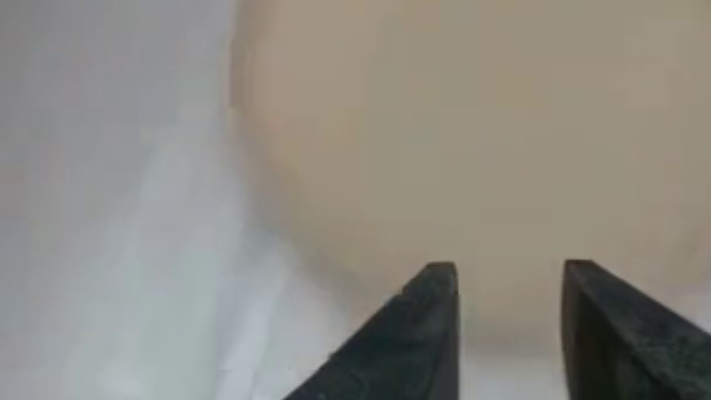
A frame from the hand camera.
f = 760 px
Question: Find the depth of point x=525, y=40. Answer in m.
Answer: 0.286 meters.

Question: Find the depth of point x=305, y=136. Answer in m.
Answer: 0.273 meters.

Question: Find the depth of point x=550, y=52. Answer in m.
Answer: 0.284 meters.

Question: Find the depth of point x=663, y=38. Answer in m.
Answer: 0.282 meters.

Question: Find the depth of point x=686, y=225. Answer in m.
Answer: 0.264 meters.

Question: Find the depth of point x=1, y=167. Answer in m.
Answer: 0.285 meters.

